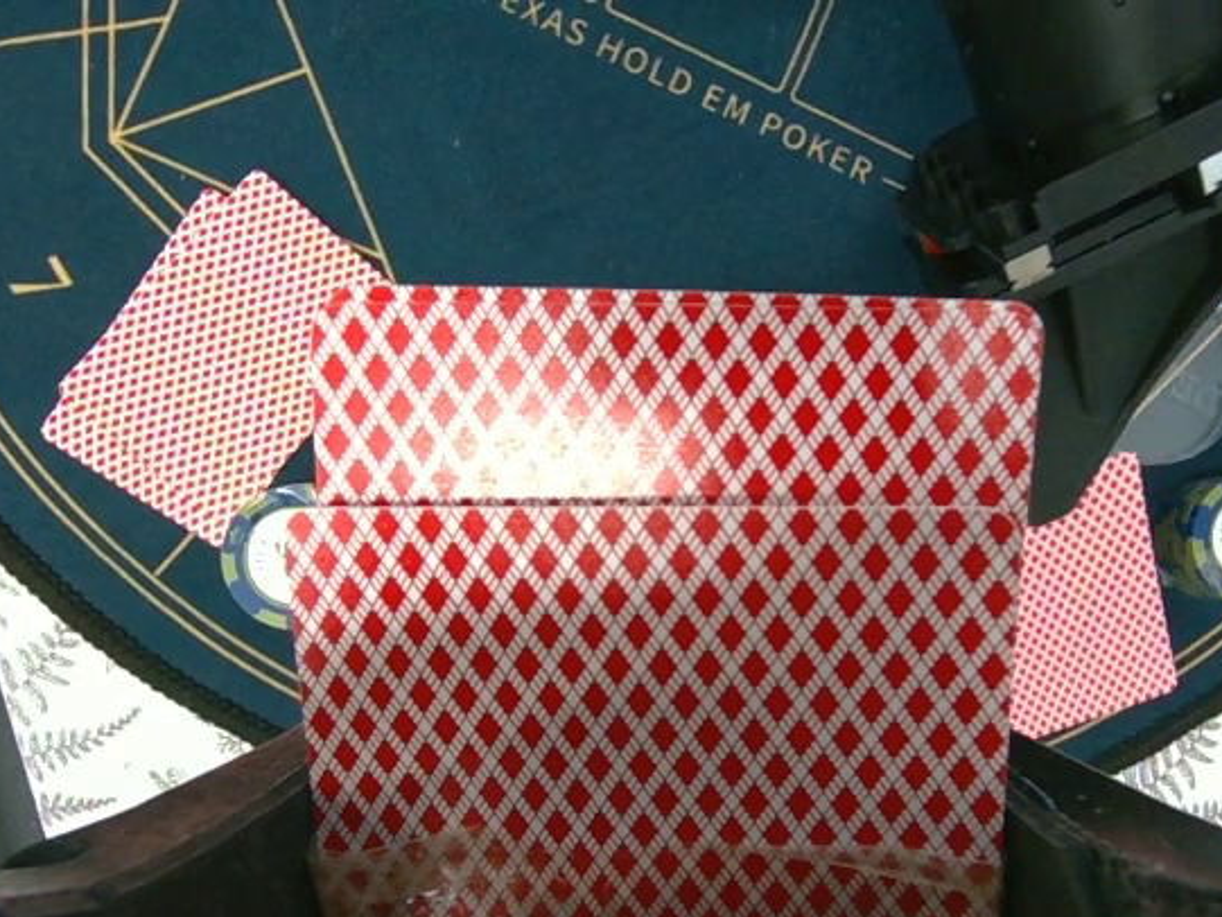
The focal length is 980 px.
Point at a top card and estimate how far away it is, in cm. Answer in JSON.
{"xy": [511, 394], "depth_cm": 8.4}
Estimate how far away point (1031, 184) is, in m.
0.206
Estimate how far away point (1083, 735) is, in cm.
31.9
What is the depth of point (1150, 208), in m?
0.207
